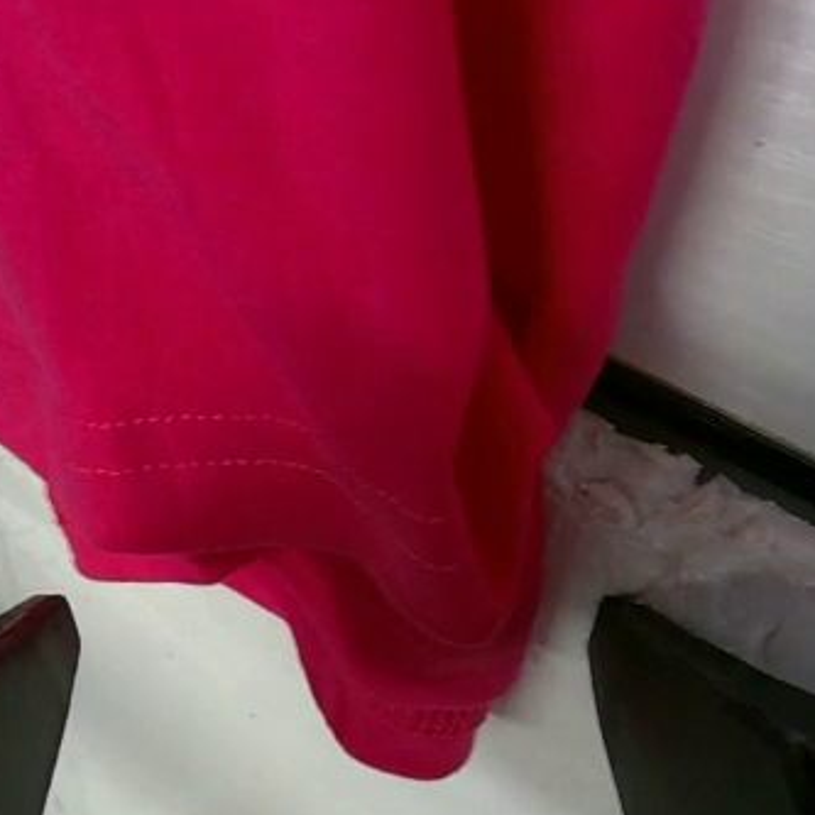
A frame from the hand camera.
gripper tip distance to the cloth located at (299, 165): 0.08m
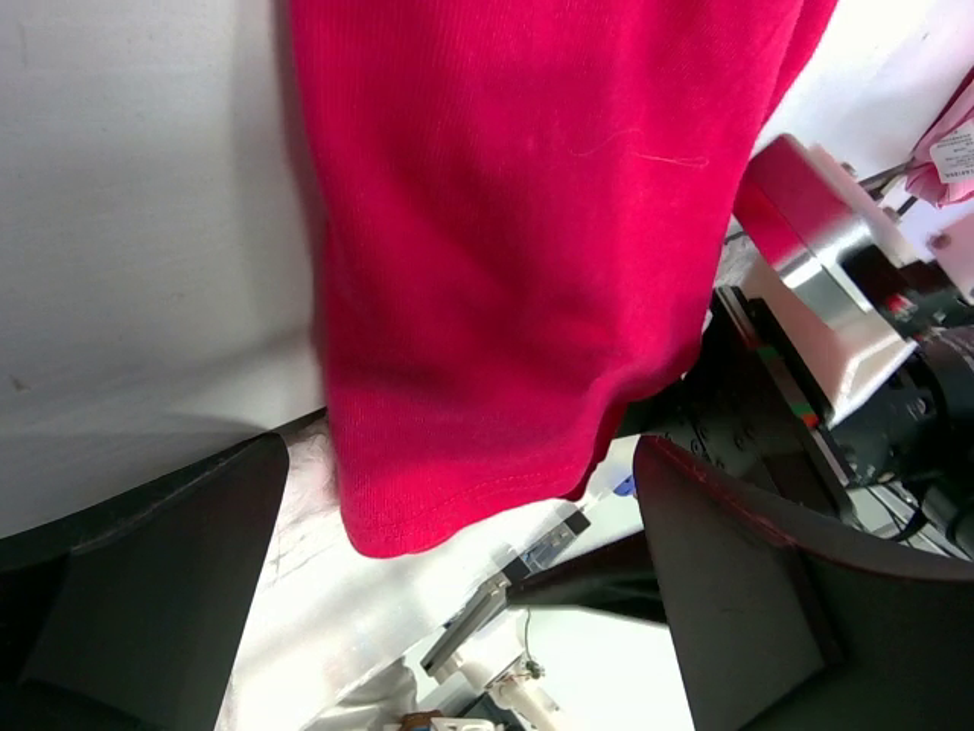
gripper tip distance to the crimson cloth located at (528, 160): 0.07m
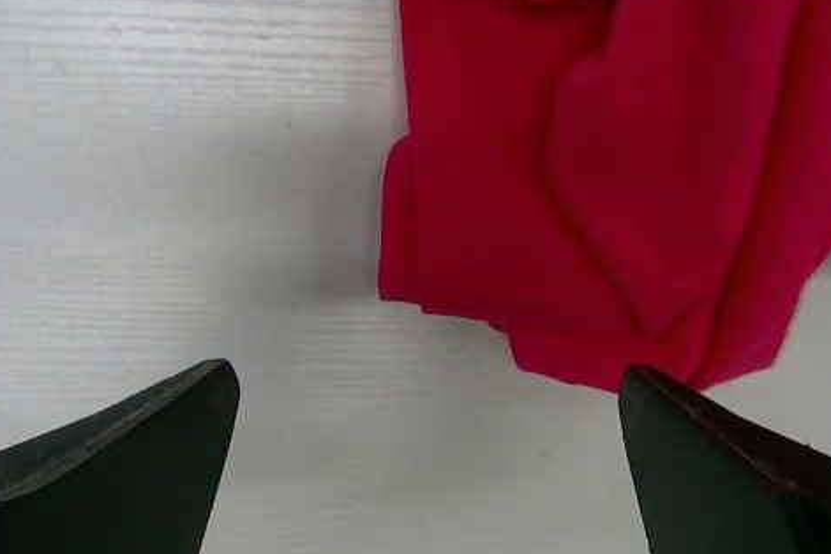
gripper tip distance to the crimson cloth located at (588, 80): 0.10m
